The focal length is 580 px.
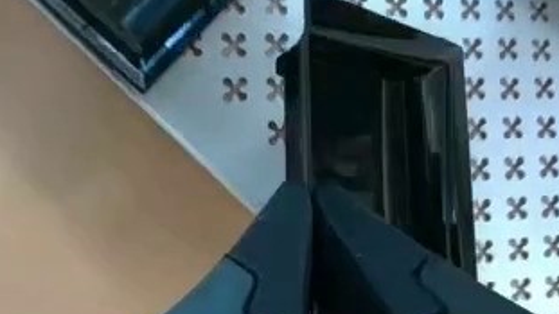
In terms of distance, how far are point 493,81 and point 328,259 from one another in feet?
0.314

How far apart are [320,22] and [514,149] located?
67mm

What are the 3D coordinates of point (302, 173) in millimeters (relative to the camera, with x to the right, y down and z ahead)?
(5, 3, 127)

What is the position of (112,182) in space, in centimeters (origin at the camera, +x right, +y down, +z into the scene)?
(-4.0, 0.6, 14.2)

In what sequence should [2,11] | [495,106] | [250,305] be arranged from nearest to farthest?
1. [250,305]
2. [2,11]
3. [495,106]

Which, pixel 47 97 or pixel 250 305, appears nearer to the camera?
pixel 250 305

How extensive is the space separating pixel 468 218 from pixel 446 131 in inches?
0.83

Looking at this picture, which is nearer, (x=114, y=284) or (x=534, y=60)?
(x=114, y=284)

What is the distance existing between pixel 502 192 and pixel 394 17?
0.056 metres

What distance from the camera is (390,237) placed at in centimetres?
8.3

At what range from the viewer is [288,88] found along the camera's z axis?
0.140 metres

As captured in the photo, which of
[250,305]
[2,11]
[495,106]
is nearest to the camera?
[250,305]

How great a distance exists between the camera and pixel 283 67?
0.470ft

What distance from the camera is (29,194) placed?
0.450ft

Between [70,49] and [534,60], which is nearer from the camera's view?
[70,49]

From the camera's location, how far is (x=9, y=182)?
13.6 cm

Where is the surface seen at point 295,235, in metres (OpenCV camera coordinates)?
(0.002, 0.011, 0.083)

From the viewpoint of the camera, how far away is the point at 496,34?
0.535 ft

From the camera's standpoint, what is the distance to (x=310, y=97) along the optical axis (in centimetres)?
13.3

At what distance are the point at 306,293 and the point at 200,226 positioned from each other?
0.261 ft

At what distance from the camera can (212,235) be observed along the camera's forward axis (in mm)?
147

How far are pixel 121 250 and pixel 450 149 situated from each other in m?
0.083

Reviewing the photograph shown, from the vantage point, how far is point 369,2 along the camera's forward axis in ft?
0.509
